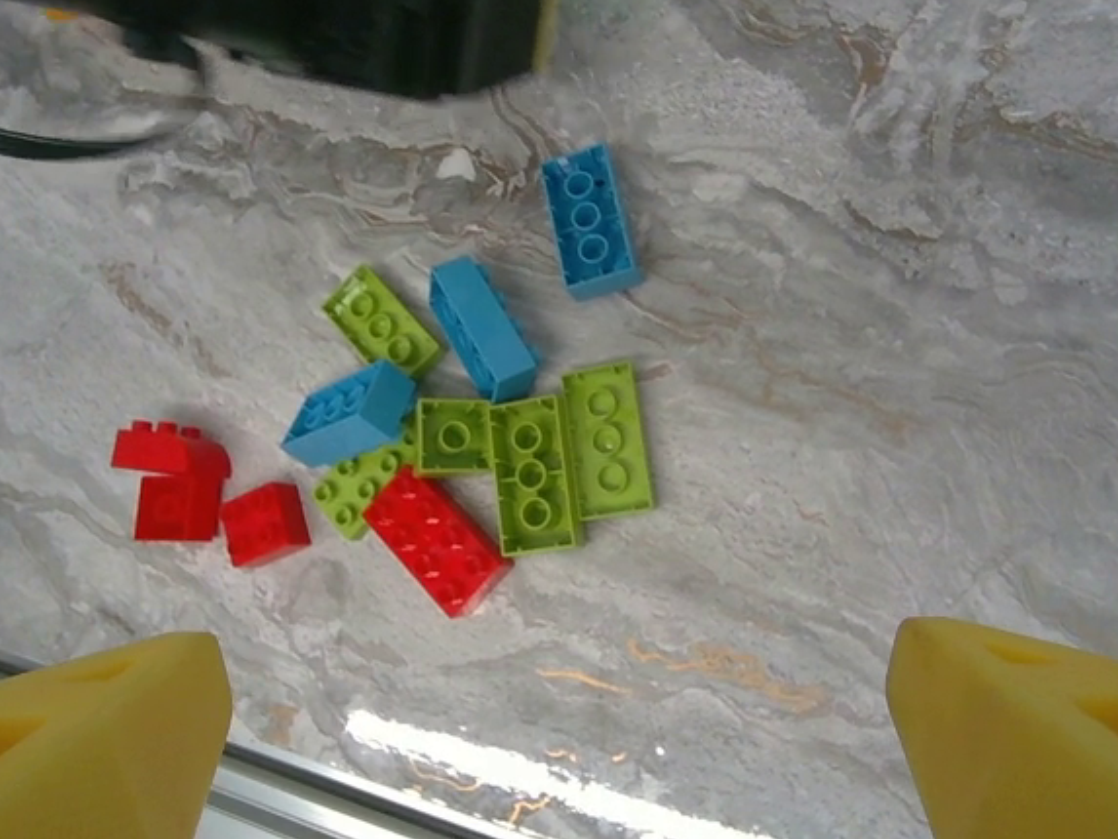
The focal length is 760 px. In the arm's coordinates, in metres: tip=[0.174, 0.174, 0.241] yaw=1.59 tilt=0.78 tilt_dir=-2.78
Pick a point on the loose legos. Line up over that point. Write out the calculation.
Loose legos: at (508, 453)
Spot straight below the gripper: (738, 612)
Offset right in the picture ≈ -0.091 m
Offset up in the picture ≈ 0.068 m
Picture right, in the arm's axes = (cos(yaw), sin(yaw)) = (cos(1.59), sin(1.59)) = (-0.019, 1.000)
Picture up, in the arm's axes = (-sin(yaw), cos(yaw)) = (-1.000, -0.019)
Move = offset right · picture right + offset up · picture up = -0.091 · (-0.019, 1.000) + 0.068 · (-1.000, -0.019) = (-0.066, -0.092) m
Target = tip + move = (0.174, 0.174) + (-0.066, -0.092) = (0.108, 0.082) m
Length of the move = √((-0.066)² + (-0.092)²) = 0.113 m
Lined up before the move (within 0.02 m)? 0.113 ≥ 0.02, so no
